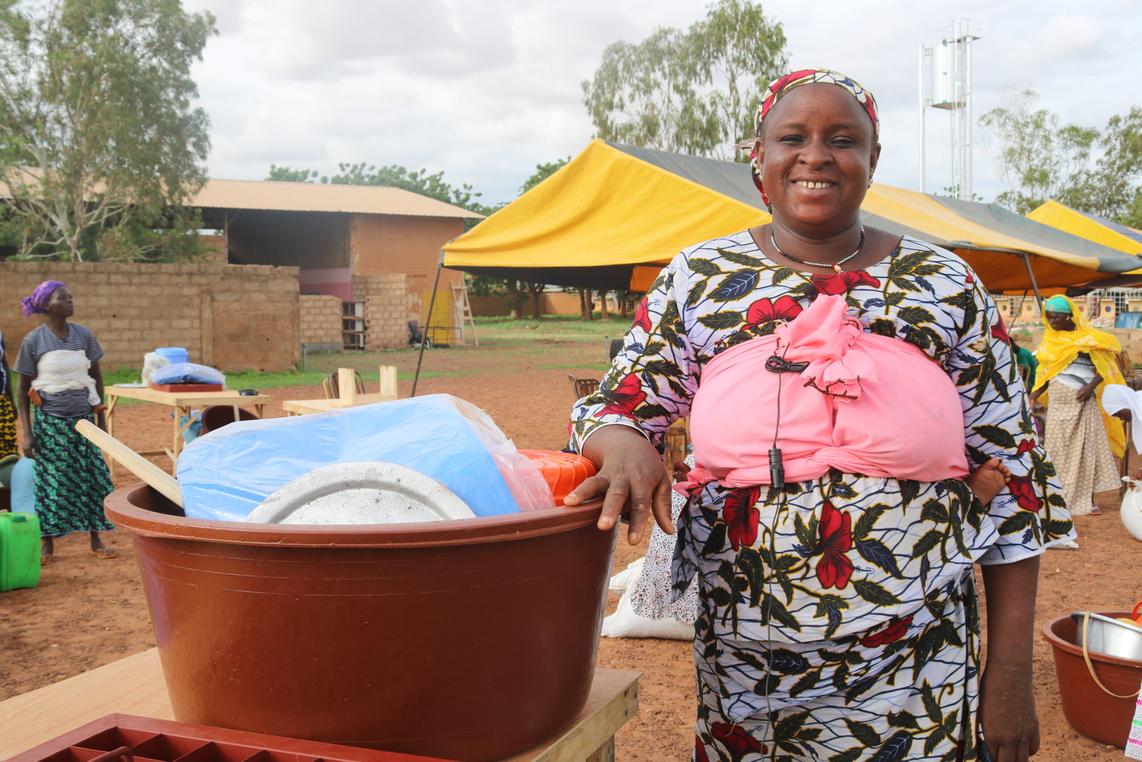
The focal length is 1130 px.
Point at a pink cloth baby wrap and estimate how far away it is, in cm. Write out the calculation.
Location: (827, 407)
Edge pixels: (692, 407), (962, 409)
Size in the image = sqrt((962 - 692)^2 + (409 - 407)^2) = 270 px
Real size: about 39.4 cm
Distance from the camera = focal length * real size / size in the image = 1130 * 39.4 / 270 = 164.9 cm
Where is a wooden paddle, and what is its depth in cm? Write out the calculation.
Location: (131, 460)
Edge pixels: (79, 422), (182, 497)
Size in the image = sqrt((182 - 79)^2 + (497 - 422)^2) = 127 px
Real size: about 18.4 cm
Distance from the camera = focal length * real size / size in the image = 1130 * 18.4 / 127 = 163.7 cm
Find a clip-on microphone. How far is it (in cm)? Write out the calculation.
Location: (775, 450)
Edge pixels: (775, 488), (784, 358)
Size in the image = sqrt((784 - 775)^2 + (488 - 358)^2) = 130 px
Real size: about 19.0 cm
Distance from the camera = focal length * real size / size in the image = 1130 * 19.0 / 130 = 165.2 cm
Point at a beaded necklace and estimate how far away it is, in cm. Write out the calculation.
Location: (817, 263)
Edge pixels: (777, 251), (859, 252)
Size in the image = sqrt((859 - 777)^2 + (252 - 251)^2) = 82 px
Real size: about 13.1 cm
Distance from the camera = focal length * real size / size in the image = 1130 * 13.1 / 82 = 180.5 cm
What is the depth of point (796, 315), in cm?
172.3
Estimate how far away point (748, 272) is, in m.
1.78
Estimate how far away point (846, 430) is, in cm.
162.8
